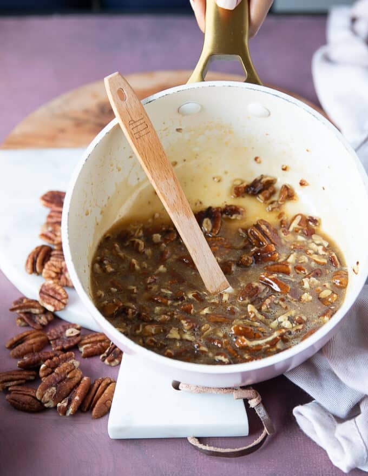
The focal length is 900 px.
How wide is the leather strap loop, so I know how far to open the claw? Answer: My estimate is 56 millimeters.
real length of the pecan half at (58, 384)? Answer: Looks like 35 millimeters.
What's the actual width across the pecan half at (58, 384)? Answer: My estimate is 20 millimeters.
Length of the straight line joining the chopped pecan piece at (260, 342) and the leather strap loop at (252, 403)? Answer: I get 43 millimeters.
